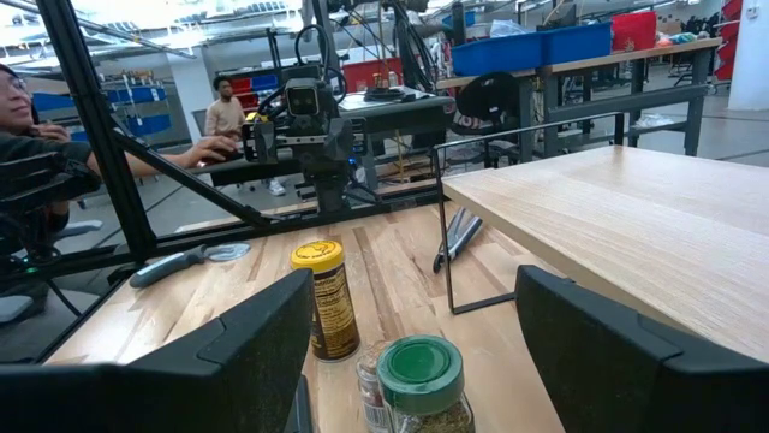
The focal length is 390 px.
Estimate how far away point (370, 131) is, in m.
1.15
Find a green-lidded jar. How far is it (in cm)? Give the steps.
Location: (421, 373)
Edges: (382, 396), (463, 380)
Size in the image = sqrt((463 - 382)^2 + (396 - 380)^2) = 83 px
Physical size: about 3.9 cm
Depth = focal length * physical size / size in the image = 390 * 3.9 / 83 = 18.3 cm
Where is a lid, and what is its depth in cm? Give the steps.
Location: (319, 256)
Edges: (292, 256), (343, 256)
Size in the image = 343 - 292 = 51 px
Physical size: about 4.5 cm
Depth = focal length * physical size / size in the image = 390 * 4.5 / 51 = 34.4 cm
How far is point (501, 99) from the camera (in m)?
2.76
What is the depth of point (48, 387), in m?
0.04
